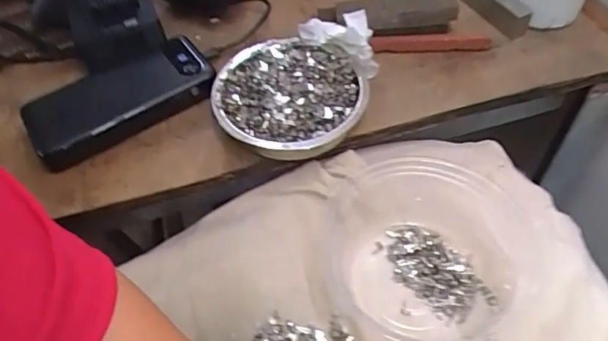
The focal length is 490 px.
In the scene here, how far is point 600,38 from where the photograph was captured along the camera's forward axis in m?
0.420

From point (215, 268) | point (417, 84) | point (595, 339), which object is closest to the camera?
point (595, 339)

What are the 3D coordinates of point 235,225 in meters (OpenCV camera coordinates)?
(-0.055, 0.044, 0.394)

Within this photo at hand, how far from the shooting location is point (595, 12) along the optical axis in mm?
425

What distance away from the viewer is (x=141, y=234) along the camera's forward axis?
443mm

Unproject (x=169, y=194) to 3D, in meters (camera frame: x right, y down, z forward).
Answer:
(-0.104, 0.018, 0.376)

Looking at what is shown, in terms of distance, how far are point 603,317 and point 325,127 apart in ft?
0.756

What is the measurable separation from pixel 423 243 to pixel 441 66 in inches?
6.49

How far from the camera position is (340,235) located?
0.364 meters

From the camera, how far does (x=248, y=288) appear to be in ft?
1.157

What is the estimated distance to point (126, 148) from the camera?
403mm

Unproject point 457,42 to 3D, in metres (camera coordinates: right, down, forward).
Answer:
(0.137, -0.114, 0.435)

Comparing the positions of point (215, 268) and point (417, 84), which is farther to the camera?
point (417, 84)

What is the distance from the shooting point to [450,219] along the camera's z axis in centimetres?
36.5

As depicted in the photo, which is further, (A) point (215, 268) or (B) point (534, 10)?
(B) point (534, 10)

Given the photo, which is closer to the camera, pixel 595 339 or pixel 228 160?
pixel 595 339

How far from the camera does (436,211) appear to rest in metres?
0.364

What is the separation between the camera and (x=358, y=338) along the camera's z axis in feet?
1.066

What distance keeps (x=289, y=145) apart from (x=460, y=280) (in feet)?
0.507

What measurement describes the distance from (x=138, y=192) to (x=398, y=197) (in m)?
0.197

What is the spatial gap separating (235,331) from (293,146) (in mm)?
134

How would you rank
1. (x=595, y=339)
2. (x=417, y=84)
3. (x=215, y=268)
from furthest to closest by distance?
(x=417, y=84)
(x=215, y=268)
(x=595, y=339)

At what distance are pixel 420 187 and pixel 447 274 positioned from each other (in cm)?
6.4
